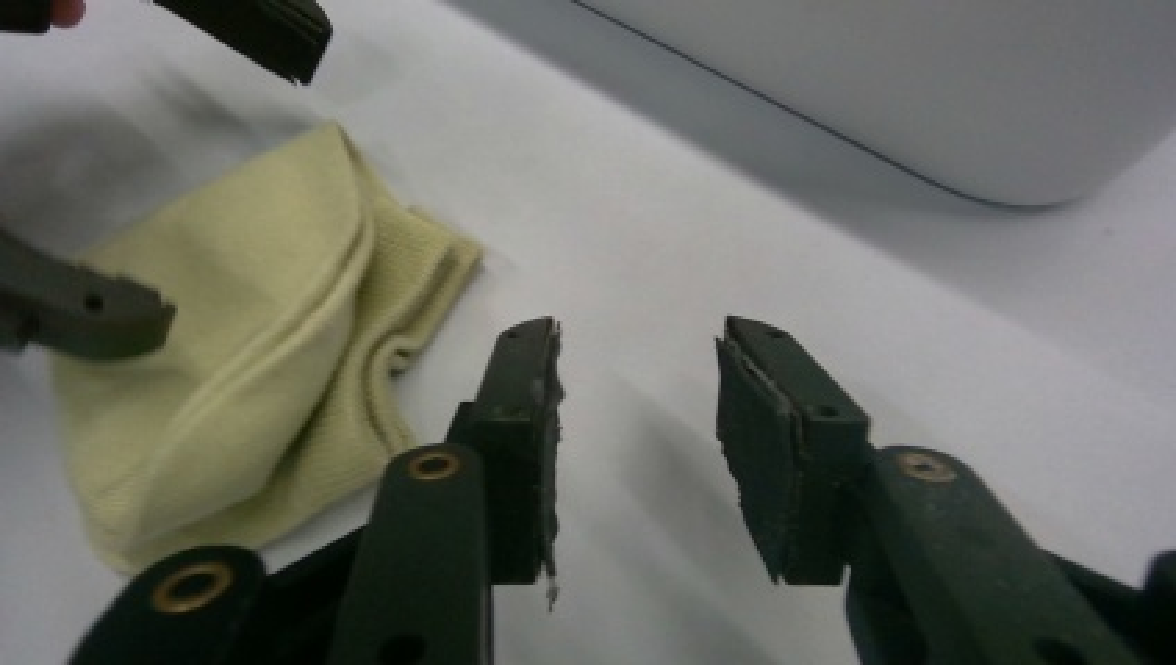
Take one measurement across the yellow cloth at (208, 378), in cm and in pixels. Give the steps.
Real size ≈ 9.8 cm
Endpoints: (66, 460), (459, 236)
Apparent size = √((459 − 66)² + (460 − 236)²) = 452 px
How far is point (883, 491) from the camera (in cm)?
6.6
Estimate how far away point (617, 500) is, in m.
0.13
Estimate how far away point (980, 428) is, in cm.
12.7
